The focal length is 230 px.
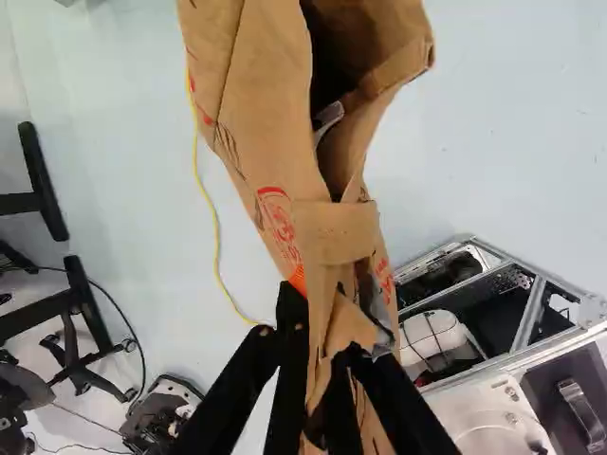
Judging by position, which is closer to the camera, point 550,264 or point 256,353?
point 256,353

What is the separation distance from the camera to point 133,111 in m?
0.934

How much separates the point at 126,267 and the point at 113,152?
562mm

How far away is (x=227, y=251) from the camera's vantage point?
1.017m

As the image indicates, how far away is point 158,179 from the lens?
0.990m

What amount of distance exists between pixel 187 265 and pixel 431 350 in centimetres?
104.2

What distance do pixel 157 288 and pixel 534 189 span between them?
1640 mm

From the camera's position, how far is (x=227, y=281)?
1.053 metres

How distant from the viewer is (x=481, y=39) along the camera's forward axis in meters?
0.677

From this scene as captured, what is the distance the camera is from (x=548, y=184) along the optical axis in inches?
29.23

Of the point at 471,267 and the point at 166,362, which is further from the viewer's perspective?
the point at 166,362

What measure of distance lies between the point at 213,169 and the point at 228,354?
2.980 feet

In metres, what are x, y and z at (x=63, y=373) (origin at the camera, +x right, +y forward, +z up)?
(-1.314, 1.127, -0.714)

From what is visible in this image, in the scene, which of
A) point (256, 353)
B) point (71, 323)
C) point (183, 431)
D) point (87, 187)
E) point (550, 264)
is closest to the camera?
point (183, 431)

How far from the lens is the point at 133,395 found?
132.9 cm

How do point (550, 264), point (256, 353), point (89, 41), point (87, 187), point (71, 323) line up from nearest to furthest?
point (256, 353), point (550, 264), point (89, 41), point (87, 187), point (71, 323)

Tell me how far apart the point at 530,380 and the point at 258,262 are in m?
0.888

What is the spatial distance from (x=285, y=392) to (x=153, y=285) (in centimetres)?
133.0

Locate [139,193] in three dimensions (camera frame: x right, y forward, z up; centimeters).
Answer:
(-79.3, 102.6, 20.3)

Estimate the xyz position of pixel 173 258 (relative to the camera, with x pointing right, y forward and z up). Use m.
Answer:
(-0.669, 1.078, -0.097)

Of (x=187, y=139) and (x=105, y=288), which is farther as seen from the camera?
(x=105, y=288)

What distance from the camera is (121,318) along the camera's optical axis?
1236mm

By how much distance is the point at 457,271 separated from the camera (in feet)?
2.416
